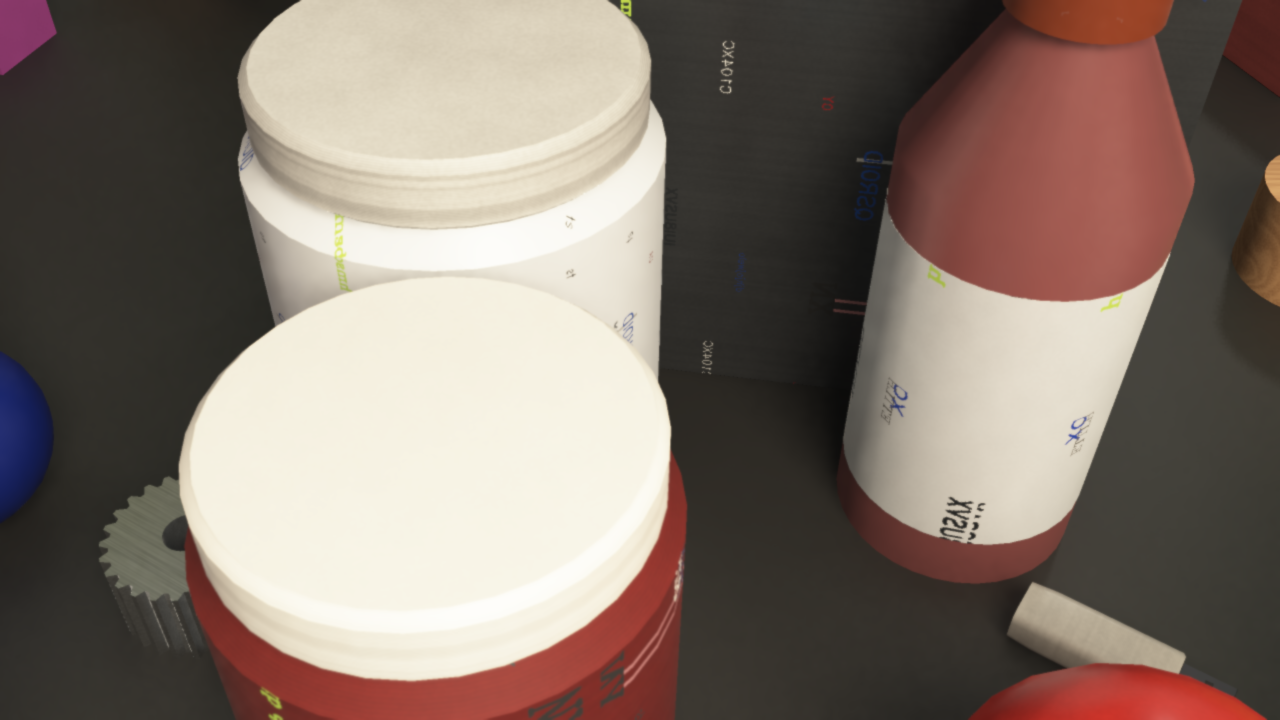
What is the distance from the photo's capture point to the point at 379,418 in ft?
0.627

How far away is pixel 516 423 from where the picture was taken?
19.1 centimetres

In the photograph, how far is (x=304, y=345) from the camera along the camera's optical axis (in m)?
0.203

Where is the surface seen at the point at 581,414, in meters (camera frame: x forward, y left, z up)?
(0.192, 0.009, -0.008)

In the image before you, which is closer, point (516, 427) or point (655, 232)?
point (516, 427)

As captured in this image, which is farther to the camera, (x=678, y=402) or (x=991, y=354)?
(x=678, y=402)

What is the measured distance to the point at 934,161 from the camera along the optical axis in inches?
9.66

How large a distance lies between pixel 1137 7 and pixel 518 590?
0.147 metres

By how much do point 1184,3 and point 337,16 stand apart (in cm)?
17.6

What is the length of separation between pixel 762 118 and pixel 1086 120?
0.088 meters

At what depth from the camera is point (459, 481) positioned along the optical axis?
0.598 feet

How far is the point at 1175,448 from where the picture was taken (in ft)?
1.114

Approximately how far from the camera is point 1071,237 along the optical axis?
235mm

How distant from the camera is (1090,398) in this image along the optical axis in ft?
0.879

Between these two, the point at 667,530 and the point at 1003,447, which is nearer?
the point at 667,530

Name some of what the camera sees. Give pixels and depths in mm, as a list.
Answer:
- jar [438, 513]: 178 mm

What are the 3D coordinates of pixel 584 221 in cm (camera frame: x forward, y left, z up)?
(23.5, 1.0, 2.6)

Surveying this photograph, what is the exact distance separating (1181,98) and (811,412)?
0.123m
